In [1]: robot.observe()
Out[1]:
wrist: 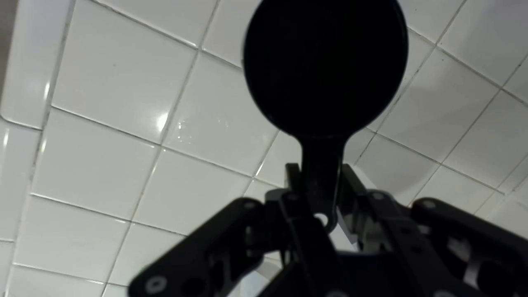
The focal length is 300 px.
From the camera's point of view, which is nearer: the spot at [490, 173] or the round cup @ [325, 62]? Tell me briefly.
The round cup @ [325, 62] is closer to the camera.

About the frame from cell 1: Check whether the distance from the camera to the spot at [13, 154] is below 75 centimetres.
yep

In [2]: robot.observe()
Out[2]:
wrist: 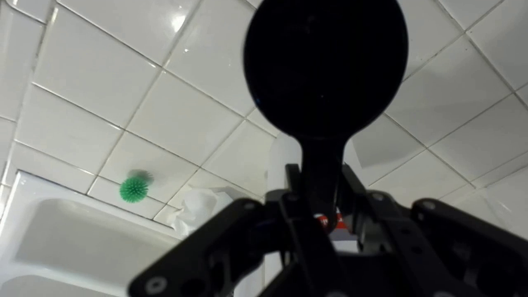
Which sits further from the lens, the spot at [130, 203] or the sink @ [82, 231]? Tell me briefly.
The sink @ [82, 231] is more distant.

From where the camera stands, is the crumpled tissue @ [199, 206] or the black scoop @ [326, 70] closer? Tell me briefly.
The black scoop, I think.

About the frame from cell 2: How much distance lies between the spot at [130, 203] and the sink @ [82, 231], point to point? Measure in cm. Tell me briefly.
I'd say 27.2 centimetres.

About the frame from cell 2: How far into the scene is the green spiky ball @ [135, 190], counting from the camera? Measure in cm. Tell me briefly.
It's roughly 43.2 centimetres from the lens.

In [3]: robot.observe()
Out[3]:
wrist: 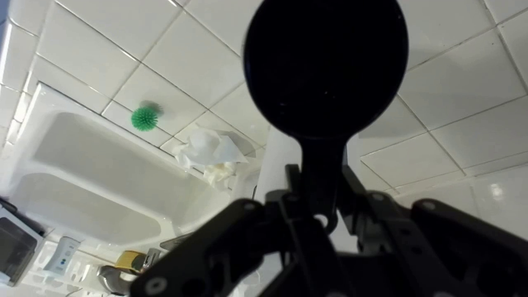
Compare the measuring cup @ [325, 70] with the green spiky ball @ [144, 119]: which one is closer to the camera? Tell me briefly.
The measuring cup is in front.

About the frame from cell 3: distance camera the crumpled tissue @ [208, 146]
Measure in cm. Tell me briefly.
The crumpled tissue @ [208, 146] sits about 48.6 centimetres away.

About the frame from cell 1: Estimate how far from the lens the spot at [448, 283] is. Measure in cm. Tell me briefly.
Roughly 7.4 centimetres from the viewpoint.

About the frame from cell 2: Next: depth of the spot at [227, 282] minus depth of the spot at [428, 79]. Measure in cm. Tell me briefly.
Depth difference is -23.9 centimetres.

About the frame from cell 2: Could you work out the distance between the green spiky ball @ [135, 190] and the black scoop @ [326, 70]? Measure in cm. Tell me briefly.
It's about 36.7 centimetres.

